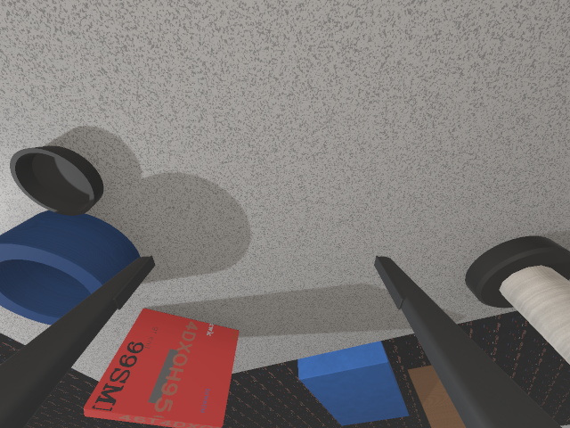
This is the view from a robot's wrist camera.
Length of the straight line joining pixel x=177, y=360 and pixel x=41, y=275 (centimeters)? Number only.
16.2
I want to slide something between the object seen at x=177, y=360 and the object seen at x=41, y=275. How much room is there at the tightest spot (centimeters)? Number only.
4.1
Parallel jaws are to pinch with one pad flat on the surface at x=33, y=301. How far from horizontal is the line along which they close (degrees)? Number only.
0
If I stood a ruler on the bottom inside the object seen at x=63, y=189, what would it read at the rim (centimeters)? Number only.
1.1
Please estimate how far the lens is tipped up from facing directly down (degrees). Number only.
32
